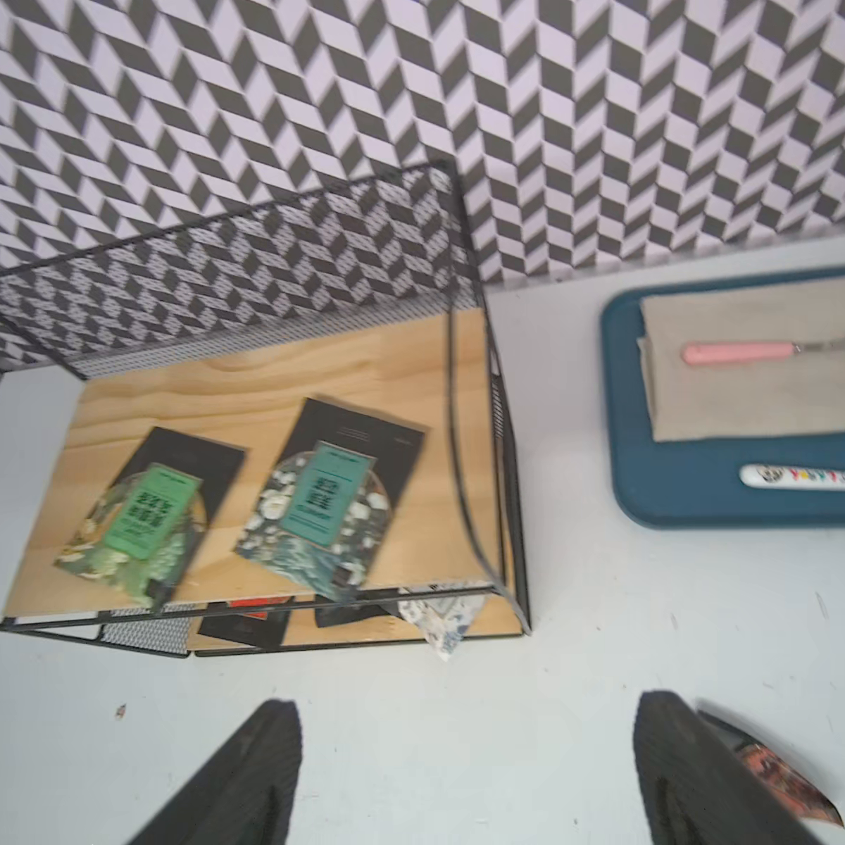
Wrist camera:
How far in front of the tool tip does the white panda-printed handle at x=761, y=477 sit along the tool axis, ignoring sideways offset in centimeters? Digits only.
25.2
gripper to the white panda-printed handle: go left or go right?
right
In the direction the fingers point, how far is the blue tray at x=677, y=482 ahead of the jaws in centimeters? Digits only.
26.6
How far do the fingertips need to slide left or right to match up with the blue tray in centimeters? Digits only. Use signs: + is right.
20.3
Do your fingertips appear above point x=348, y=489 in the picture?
no
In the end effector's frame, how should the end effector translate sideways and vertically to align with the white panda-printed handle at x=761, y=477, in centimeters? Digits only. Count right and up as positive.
(25.7, -10.3)
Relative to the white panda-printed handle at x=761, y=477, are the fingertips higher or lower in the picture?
lower
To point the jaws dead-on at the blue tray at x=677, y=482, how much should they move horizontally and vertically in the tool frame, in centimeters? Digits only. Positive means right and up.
(20.3, -11.7)
